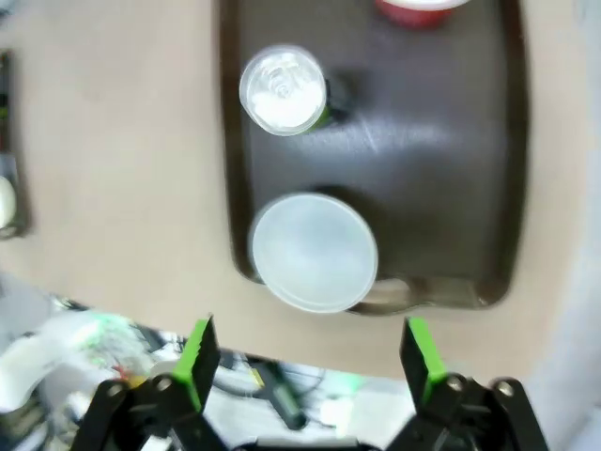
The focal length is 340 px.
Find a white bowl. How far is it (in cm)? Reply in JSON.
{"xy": [314, 249], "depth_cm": 33.9}
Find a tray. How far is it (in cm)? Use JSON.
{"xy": [426, 155], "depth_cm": 29.2}
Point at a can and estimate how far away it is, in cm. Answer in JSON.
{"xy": [285, 89], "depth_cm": 19.5}
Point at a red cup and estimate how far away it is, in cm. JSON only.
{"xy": [414, 18], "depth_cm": 22.6}
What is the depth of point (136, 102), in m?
0.371
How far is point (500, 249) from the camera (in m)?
0.291
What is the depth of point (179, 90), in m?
0.349
